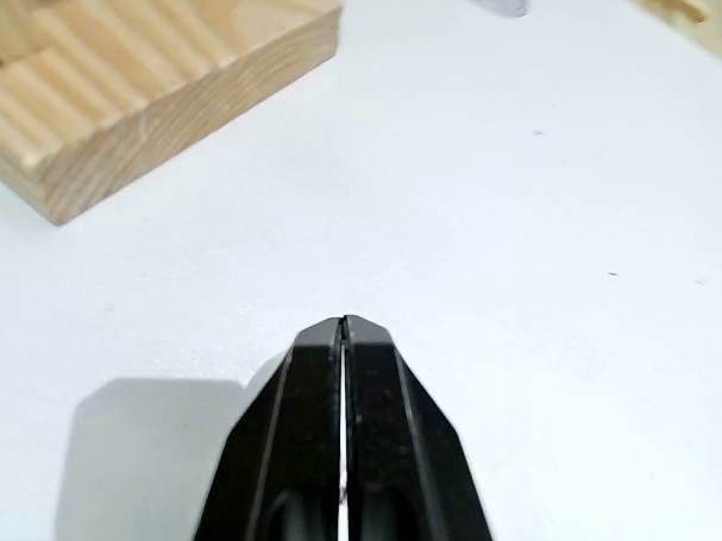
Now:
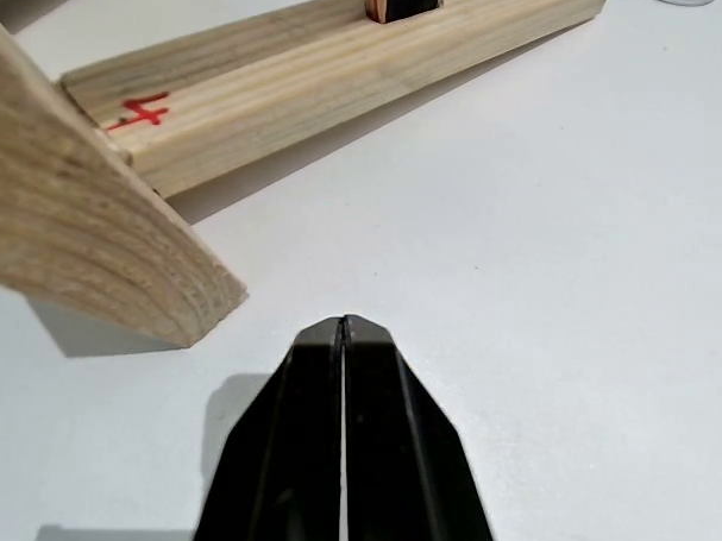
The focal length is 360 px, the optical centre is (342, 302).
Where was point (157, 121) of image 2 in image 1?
moved
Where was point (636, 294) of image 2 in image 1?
[456, 238]
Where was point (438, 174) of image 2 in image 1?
[305, 134]
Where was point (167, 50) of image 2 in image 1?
out of view
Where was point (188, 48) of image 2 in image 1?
out of view
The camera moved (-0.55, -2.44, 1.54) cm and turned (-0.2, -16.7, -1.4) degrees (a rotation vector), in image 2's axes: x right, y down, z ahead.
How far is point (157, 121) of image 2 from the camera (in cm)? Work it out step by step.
In image 1: it moved, so can't triangulate
Depth: about 10.4 cm
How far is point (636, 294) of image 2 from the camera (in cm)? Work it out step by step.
In image 1: (456, 238)
Lens distortion: small
Without the rotation = (456, 238) rotated by (0.2, 16.7, 1.4) degrees = (589, 231)
Shift in y = 231 - 294 = -63 px
Pixels from centre = 231 - 302 = -71 px
Depth = (focal length * move down - pixels from centre * move ahead) / shift = (360 * (-2.44) - (-71) * 1.54) / (-63) = (-878.4 - (-109.34)) / (-63) = -769.06 / (-63) = 12.2 cm
